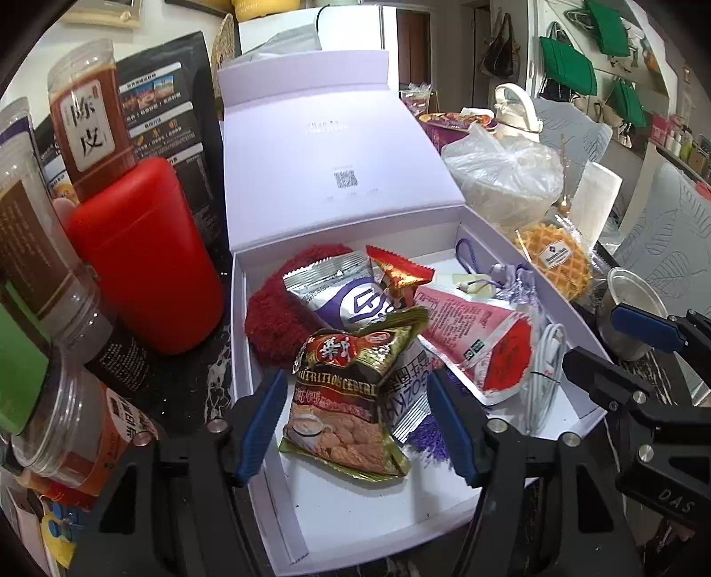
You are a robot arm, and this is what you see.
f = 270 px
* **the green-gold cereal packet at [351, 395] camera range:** 12.2cm
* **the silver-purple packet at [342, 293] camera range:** 16.1cm
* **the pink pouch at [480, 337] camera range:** 17.0cm
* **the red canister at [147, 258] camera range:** 14.3cm
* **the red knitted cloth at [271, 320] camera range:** 16.9cm
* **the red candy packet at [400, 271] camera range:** 17.7cm
